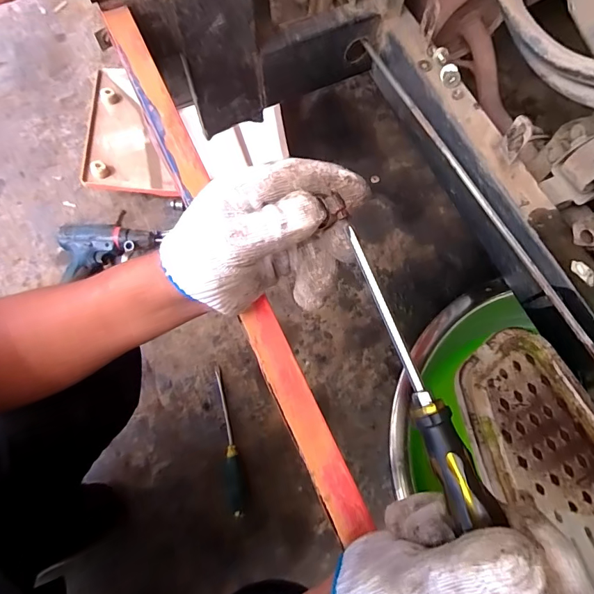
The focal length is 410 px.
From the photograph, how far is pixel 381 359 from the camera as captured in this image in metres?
0.781

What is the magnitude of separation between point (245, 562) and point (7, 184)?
0.892 metres

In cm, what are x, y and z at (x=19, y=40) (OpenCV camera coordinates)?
(-70.2, -64.7, 104.2)

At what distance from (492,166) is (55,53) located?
3.488 feet

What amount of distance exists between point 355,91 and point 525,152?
0.484 metres

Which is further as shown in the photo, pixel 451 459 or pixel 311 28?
pixel 311 28

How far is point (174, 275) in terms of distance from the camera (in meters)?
0.283

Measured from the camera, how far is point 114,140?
886 millimetres

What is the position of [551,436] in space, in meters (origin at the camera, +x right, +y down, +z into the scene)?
(0.262, 0.144, 0.425)

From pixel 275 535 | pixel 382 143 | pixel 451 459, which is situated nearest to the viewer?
pixel 451 459

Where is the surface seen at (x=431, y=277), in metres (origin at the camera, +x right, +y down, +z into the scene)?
(0.269, -0.038, 0.825)

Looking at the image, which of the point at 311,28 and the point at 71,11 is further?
the point at 71,11

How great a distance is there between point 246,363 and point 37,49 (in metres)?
0.956

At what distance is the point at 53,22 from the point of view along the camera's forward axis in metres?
1.039

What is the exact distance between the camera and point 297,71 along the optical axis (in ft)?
2.020

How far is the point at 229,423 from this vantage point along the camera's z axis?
739mm

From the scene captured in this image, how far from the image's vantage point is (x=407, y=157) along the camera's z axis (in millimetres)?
921

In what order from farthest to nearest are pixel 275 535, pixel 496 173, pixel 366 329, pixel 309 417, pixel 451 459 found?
pixel 366 329, pixel 275 535, pixel 496 173, pixel 309 417, pixel 451 459

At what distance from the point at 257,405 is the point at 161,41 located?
0.572 meters

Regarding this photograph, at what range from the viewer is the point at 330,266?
271 mm

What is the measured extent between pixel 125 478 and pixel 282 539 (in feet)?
0.963

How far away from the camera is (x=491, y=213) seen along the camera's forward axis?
20.76 inches

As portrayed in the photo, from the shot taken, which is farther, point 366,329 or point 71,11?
point 71,11
